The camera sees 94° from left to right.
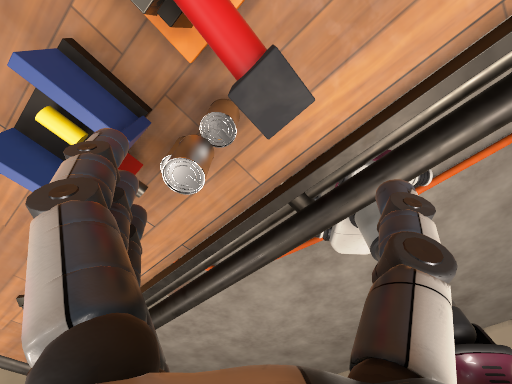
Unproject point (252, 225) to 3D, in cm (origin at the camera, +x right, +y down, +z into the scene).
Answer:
(-0.8, 8.1, 58.1)

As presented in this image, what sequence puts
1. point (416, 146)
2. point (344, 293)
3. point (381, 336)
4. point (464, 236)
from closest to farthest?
point (381, 336), point (416, 146), point (464, 236), point (344, 293)

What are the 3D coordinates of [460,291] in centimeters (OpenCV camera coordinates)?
(197.0, 95.9, 231.7)

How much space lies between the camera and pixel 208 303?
2448 millimetres

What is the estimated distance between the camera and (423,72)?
43.0 cm

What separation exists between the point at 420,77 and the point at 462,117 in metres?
0.184

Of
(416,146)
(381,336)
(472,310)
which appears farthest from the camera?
(472,310)

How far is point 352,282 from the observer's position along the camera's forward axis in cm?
224.6

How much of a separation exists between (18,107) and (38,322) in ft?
2.070

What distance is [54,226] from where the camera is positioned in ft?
0.187

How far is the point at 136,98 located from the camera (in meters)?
0.445

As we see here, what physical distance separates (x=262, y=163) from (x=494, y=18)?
1.480 ft

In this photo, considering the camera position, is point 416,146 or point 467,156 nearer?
point 416,146

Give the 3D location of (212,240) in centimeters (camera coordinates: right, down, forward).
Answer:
(-11.3, 12.6, 62.7)

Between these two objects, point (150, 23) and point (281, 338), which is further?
point (281, 338)

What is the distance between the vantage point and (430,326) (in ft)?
0.205

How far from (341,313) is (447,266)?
9.478ft

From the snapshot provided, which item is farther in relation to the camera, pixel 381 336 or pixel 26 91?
pixel 26 91

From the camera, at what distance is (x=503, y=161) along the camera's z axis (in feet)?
5.064

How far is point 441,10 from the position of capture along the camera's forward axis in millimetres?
381

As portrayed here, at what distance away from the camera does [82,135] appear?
0.447 metres

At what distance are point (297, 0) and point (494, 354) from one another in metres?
0.816

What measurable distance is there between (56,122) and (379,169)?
0.687m
